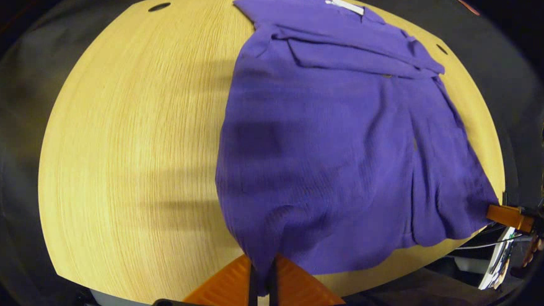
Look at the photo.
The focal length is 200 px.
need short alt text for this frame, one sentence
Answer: Wrist-camera view of orange gripper fingers at a purple garment spread on a wooden table.
Calculate the distance from pixel 302,52 to the garment at 338,135. Use inches. Round it.
Answer: 5 inches
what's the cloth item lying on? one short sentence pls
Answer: It's lying on a light wood-grain table top.
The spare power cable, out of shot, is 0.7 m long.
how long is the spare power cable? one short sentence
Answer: The spare power cable is 0.7 m long.
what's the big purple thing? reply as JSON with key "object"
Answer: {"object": "garment"}
